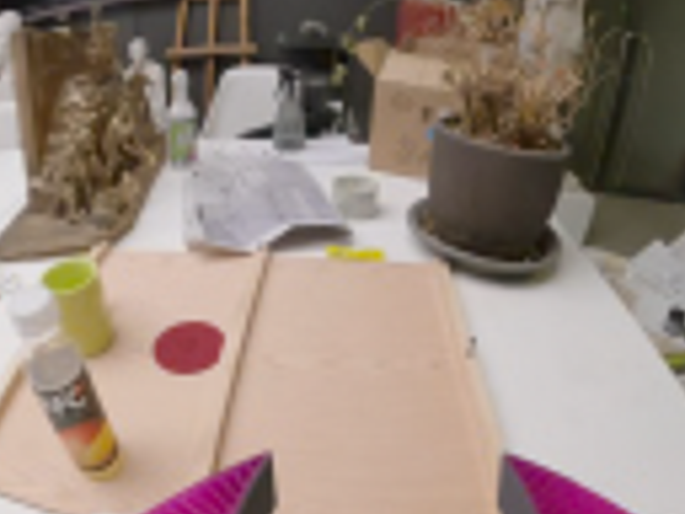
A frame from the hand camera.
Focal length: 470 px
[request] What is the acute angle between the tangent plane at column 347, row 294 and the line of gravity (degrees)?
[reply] 90 degrees
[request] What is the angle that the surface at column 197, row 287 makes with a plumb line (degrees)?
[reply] 90 degrees
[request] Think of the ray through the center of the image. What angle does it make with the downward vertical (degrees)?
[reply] 59 degrees
